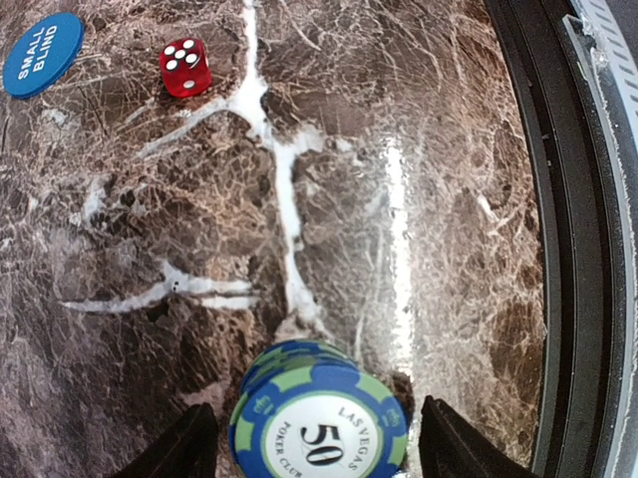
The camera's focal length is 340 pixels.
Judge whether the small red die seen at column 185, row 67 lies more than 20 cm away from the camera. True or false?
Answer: False
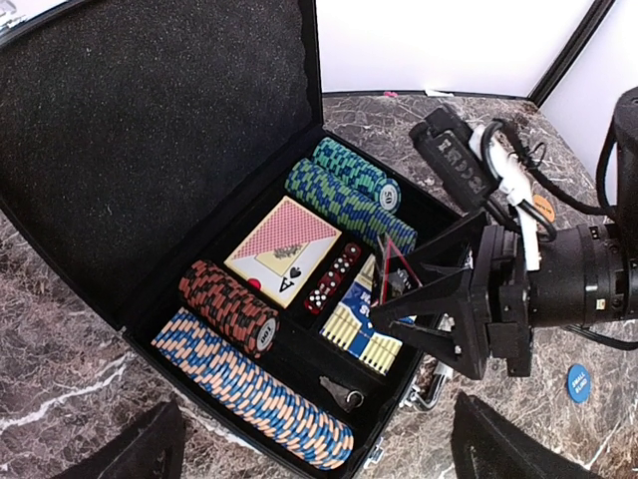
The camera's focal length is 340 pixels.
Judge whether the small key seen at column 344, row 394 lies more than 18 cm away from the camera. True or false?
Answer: True
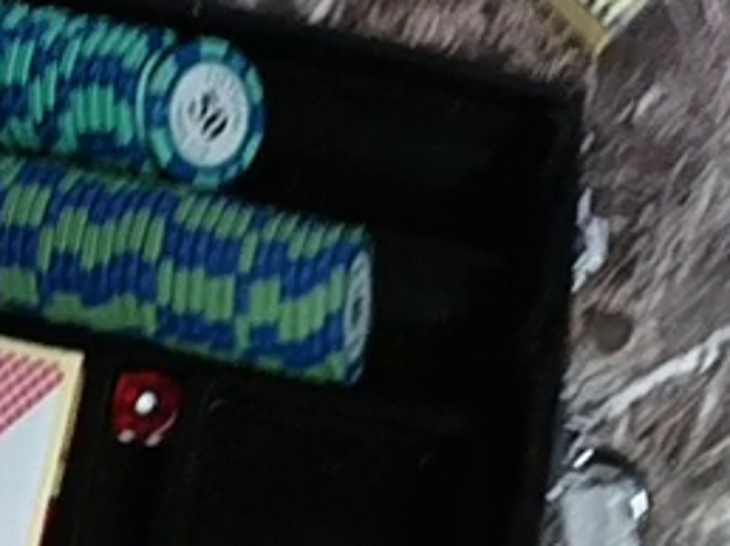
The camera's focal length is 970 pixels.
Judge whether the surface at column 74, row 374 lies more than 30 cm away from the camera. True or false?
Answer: False
